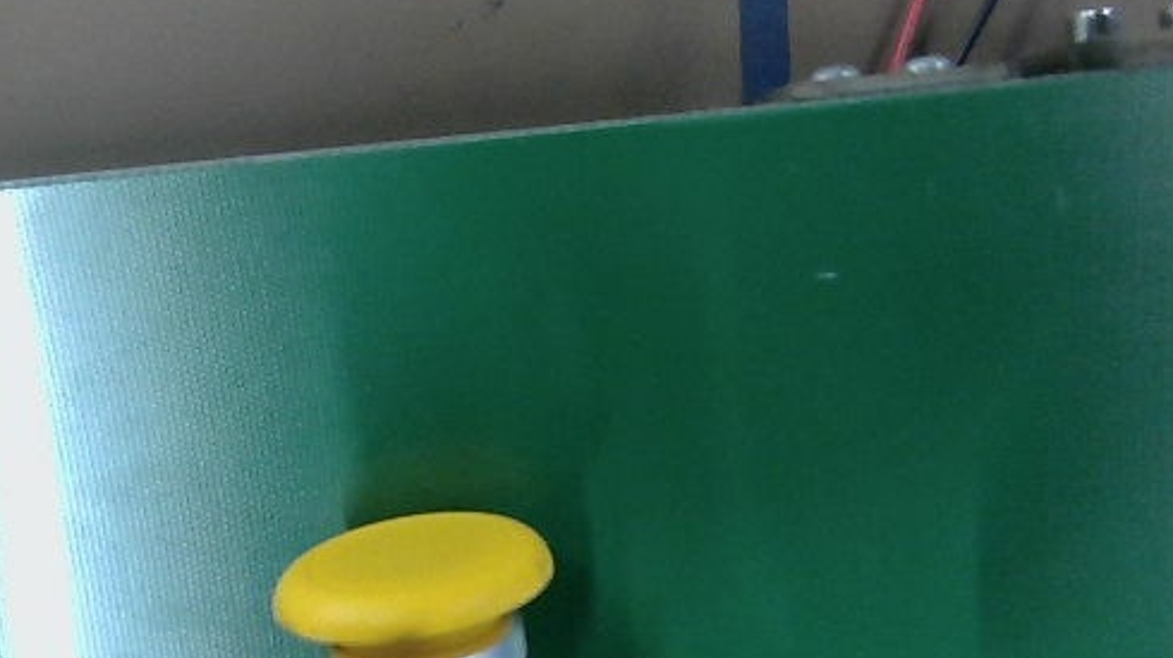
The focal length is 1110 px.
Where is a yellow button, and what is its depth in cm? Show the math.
Position in the image: (412, 589)
Endpoints: (273, 596), (545, 581)
Apparent size = sqrt((545 - 273)^2 + (596 - 581)^2) = 272 px
Physical size ≈ 3.9 cm
Distance = focal length * physical size / apparent size = 1110 * 3.9 / 272 = 15.9 cm
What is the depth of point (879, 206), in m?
0.170
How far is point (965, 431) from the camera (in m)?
0.176
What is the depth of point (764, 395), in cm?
17.5
